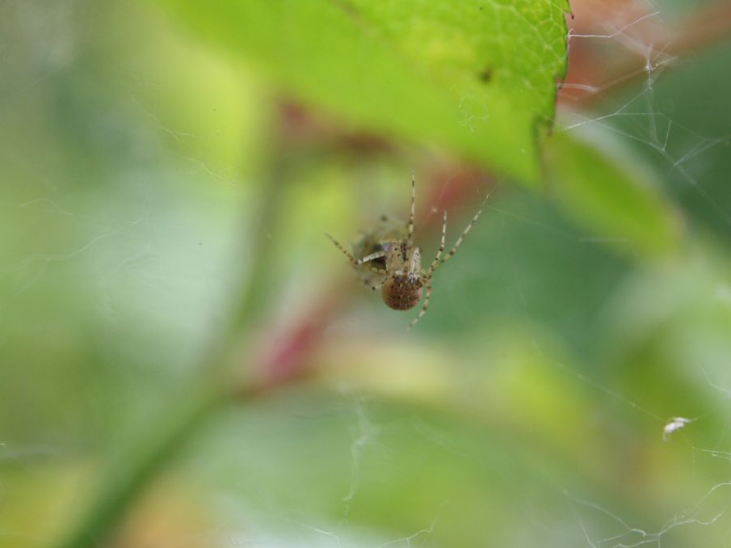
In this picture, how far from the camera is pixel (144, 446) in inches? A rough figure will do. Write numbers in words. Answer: Three inches
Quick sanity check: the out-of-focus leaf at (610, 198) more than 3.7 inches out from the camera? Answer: No
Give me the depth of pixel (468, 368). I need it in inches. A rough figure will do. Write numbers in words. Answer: Three inches
